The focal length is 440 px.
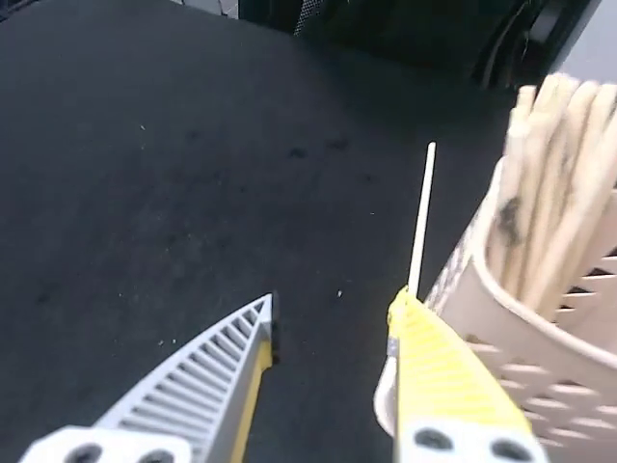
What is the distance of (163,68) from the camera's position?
1.415ft

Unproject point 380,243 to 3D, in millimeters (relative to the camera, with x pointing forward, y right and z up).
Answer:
(330, 62, -13)

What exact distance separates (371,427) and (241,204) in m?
0.18

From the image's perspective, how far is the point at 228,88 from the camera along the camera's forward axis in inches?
16.62

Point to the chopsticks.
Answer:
[563, 165]

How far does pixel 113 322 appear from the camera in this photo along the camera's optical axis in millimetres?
278

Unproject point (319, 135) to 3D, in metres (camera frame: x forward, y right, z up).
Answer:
(0.394, 0.019, 0.081)

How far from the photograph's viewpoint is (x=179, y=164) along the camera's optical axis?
36.0 centimetres

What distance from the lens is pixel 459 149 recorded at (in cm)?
39.7

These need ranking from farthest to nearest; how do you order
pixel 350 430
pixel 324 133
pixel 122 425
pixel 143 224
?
pixel 324 133 → pixel 143 224 → pixel 350 430 → pixel 122 425

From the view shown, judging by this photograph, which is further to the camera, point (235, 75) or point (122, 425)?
point (235, 75)

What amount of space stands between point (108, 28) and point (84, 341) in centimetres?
34.5

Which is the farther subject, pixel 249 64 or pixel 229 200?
pixel 249 64

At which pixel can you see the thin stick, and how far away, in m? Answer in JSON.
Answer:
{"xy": [418, 217], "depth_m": 0.345}

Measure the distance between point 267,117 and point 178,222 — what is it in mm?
137

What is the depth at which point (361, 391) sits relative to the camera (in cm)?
26.5

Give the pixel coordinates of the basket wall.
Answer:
[540,356]

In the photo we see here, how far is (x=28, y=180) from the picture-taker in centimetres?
33.8

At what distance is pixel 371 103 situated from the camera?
1.397 ft

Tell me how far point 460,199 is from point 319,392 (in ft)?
0.65
